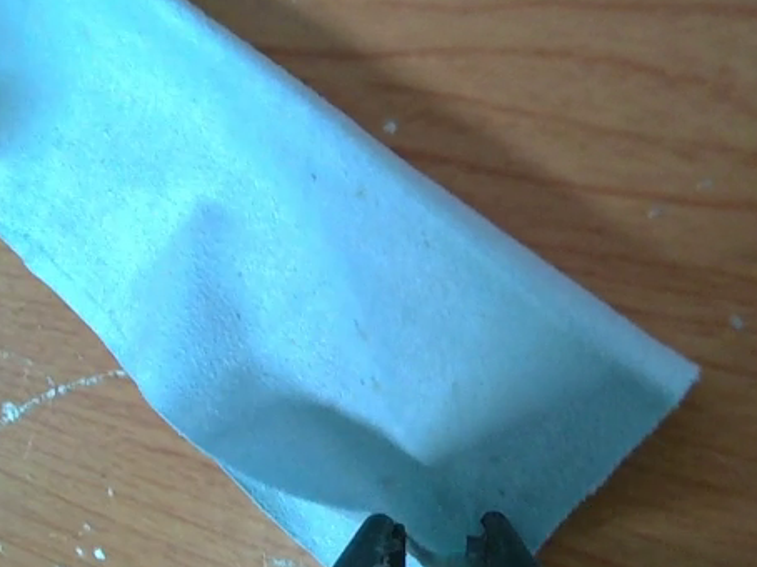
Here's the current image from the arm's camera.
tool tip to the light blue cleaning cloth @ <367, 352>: 3 cm
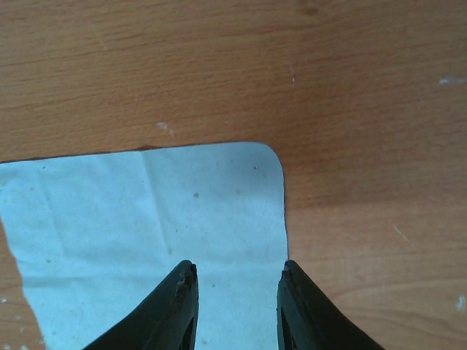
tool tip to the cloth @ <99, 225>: 8 cm
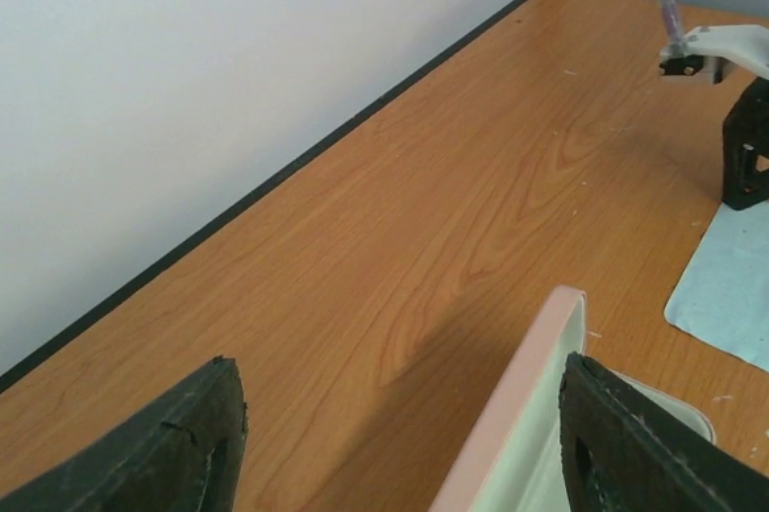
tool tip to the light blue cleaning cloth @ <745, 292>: 33 cm
